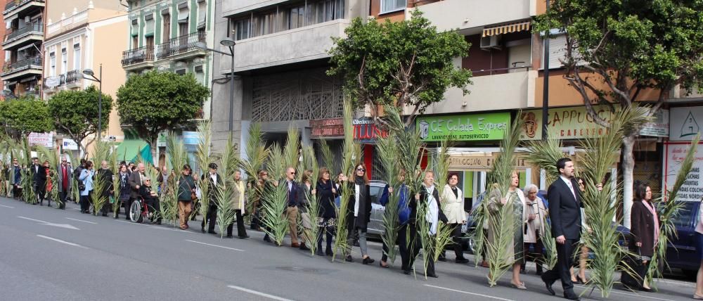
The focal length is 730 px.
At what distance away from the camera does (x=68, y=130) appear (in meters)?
44.6

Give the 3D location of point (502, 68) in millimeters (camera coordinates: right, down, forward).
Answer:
(4781, -2585, 23000)

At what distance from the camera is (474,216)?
13.3m

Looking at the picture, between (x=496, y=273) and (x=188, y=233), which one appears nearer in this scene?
(x=496, y=273)

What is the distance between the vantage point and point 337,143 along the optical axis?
2958cm

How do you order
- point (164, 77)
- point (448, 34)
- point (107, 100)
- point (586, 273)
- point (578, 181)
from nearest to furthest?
point (578, 181) < point (586, 273) < point (448, 34) < point (164, 77) < point (107, 100)

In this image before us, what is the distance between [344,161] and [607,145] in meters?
4.80

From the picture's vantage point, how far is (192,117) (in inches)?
1460

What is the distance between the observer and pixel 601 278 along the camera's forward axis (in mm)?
9734

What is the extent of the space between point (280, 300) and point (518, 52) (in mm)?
16204

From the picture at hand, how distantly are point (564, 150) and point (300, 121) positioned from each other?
14.9 m

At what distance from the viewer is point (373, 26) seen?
69.5ft

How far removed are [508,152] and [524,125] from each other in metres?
11.8

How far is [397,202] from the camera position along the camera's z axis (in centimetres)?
1198

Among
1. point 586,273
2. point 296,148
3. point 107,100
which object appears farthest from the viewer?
point 107,100

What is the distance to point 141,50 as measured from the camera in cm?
4338

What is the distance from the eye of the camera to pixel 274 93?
109ft

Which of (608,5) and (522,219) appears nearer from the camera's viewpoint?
(522,219)

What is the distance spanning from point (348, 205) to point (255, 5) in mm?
20906

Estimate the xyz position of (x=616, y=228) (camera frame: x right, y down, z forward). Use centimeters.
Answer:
(354, 104, 975)

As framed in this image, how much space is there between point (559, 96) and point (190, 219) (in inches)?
432

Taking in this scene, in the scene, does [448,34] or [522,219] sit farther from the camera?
[448,34]

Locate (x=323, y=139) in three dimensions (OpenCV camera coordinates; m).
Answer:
(-0.54, -0.21, 13.84)
